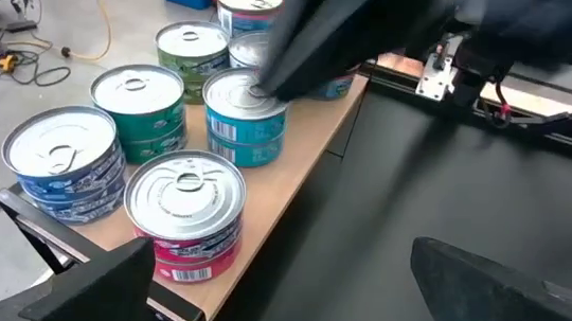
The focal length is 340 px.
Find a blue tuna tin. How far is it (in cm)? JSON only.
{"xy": [247, 155], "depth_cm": 33.9}
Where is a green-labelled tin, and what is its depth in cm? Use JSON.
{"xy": [193, 40], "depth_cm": 39.0}
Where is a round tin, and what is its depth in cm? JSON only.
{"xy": [249, 43], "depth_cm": 39.4}
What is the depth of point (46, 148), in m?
0.267
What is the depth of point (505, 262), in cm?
48.2
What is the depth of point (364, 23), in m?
0.150
